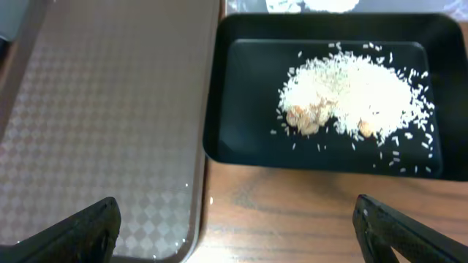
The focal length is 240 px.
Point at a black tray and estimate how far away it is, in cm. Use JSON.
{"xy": [262, 40], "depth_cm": 31.9}
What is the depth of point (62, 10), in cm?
37.1
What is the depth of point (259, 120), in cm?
29.0
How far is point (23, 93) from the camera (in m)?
0.335
